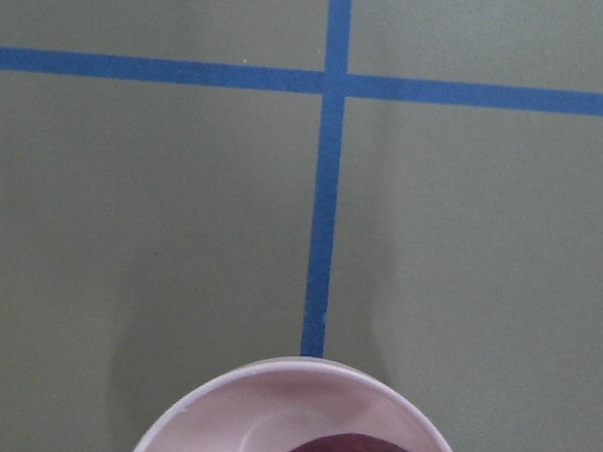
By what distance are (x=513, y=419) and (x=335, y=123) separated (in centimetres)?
14.9

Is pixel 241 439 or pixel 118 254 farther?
pixel 118 254

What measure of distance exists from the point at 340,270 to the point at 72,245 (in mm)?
116

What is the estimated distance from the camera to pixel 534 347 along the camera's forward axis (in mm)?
221

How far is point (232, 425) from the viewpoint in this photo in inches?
7.90

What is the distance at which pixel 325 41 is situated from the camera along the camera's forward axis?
22.0cm

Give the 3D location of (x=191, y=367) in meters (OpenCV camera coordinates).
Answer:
(-0.048, 0.061, 0.226)

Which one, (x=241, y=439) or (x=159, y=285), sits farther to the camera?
(x=159, y=285)

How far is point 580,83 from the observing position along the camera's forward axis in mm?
217

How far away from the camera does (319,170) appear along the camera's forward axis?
0.222 meters

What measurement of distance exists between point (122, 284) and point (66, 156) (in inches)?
2.39

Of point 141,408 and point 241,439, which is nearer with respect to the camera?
point 241,439

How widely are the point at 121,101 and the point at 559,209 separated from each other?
0.194 metres

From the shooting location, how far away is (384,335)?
22.3 centimetres

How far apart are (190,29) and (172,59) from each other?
0.049 ft

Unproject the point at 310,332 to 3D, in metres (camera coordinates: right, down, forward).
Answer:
(0.004, 0.046, 0.224)

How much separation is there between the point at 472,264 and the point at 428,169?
0.150 feet

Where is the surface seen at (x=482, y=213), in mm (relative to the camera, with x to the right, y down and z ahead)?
(78, -5, 220)

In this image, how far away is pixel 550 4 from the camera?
217 mm

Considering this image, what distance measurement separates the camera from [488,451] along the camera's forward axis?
22.3cm

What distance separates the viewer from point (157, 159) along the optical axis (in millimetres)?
224
